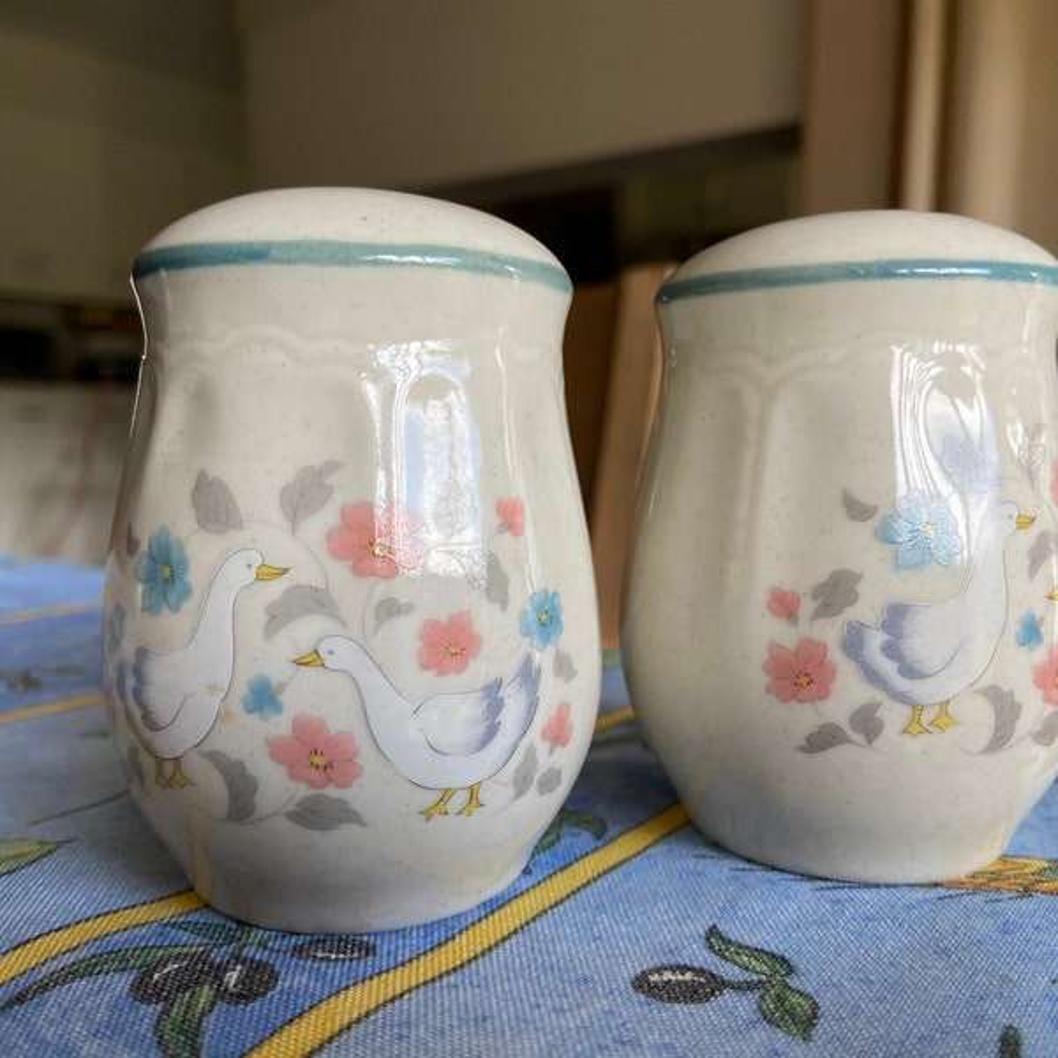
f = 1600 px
(1) camera to the ceramic shaker @ (x=350, y=559) distance pls
Solution: The picture puts the ceramic shaker @ (x=350, y=559) at a depth of 18.9 cm.
(2) Give your best guess for how wide the ceramic shaker @ (x=350, y=559) is.
Solution: The real-world width of the ceramic shaker @ (x=350, y=559) is close to 5.7 cm.
(3) Next: overall length of the ceramic shaker @ (x=350, y=559).
Solution: Based on the photo, the length of the ceramic shaker @ (x=350, y=559) is estimated at 8.9 cm.
